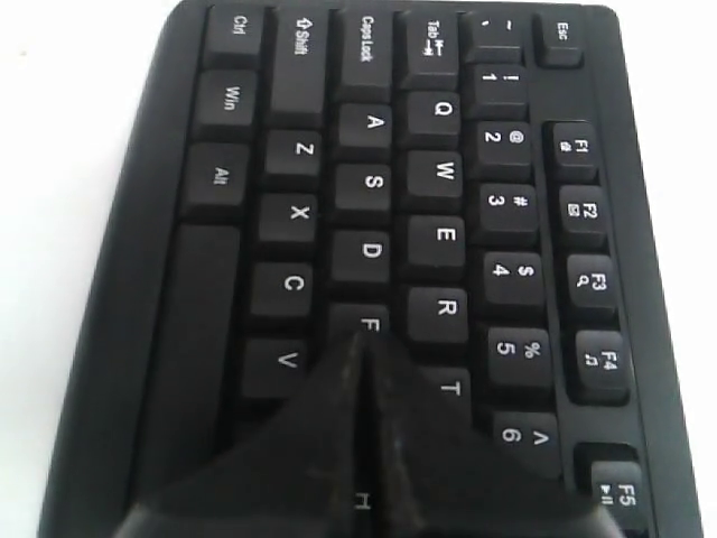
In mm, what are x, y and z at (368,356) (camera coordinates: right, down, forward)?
(2, 20, 102)

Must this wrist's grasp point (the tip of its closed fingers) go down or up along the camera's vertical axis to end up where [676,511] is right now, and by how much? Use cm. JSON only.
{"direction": "down", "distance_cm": 2.4}

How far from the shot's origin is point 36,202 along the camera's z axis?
0.523 ft

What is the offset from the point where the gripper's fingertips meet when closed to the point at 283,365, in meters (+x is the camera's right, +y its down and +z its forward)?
(-0.019, -0.006, 0.008)

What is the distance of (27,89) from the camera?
17.3 cm

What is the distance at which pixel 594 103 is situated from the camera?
15.8cm

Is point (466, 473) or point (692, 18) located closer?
point (466, 473)

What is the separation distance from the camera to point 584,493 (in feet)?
0.40

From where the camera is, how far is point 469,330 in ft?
0.44

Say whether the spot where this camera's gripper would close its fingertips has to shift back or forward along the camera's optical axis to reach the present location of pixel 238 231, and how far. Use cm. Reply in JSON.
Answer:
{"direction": "forward", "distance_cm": 1.9}

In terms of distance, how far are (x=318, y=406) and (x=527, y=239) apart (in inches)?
3.15

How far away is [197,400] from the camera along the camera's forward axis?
0.413 feet

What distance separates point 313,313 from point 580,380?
0.06 meters

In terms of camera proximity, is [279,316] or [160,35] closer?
[279,316]

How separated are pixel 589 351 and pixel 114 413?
111 millimetres

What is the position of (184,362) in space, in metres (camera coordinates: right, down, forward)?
(-0.040, 0.027, 0.129)

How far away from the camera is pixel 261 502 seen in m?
0.06

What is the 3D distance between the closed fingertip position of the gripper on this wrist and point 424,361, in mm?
18

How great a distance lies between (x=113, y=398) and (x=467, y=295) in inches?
3.43

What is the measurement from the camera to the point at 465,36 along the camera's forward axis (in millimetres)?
164

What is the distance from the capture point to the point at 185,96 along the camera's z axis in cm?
15.7

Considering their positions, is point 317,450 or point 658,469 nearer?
point 317,450

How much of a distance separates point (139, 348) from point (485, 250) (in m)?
0.09

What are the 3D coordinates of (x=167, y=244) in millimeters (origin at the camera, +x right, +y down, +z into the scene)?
(-48, 0, 141)

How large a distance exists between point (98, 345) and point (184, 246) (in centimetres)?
3.1

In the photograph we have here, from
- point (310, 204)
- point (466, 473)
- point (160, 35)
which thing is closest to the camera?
point (466, 473)

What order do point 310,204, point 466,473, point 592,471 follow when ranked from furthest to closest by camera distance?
point 310,204 → point 592,471 → point 466,473
